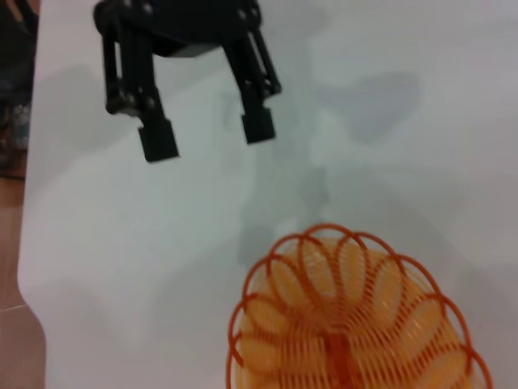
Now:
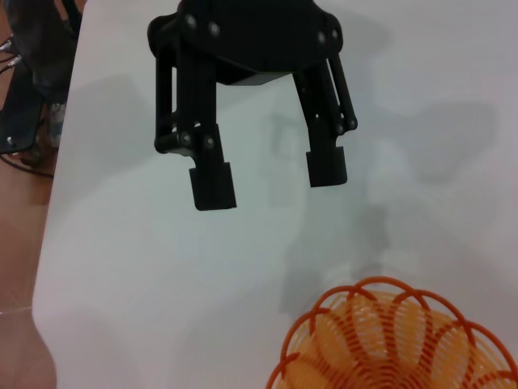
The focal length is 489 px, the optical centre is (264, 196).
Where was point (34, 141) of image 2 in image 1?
[0, 145]
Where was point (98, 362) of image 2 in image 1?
[82, 325]
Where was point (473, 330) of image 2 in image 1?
[402, 261]
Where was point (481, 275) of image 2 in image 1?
[418, 222]
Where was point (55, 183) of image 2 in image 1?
[28, 172]
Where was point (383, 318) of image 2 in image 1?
[329, 261]
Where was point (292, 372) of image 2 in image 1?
[253, 308]
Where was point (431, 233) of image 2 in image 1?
[374, 190]
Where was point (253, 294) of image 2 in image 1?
[219, 255]
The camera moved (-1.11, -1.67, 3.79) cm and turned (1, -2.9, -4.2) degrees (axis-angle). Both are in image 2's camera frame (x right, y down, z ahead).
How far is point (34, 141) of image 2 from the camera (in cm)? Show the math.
Same point in image 1: (0, 145)
Lens distortion: small
Corrected for the turn = (0, 145) rotated by (-1, 2.9, 4.2) degrees = (36, 137)
Shift in y = 137 − 141 = -4 px, too small to triangulate
Depth by eye ≈ 141.1 cm
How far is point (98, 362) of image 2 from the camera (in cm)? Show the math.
Same point in image 1: (82, 325)
Lens distortion: small
Corrected for the turn = (82, 325) rotated by (-1, 2.9, 4.2) degrees = (100, 319)
Shift in y = 319 − 362 = -43 px
Pixels from centre = 319 − 196 = 123 px
Depth = (focal length × move down − pixels from centre × move ahead) ÷ shift = (489 × (-1.67) − 123 × 3.79) ÷ (-43) = (-816.63 − 466.17) ÷ (-43) = -1282.8 ÷ (-43) = 29.8 cm
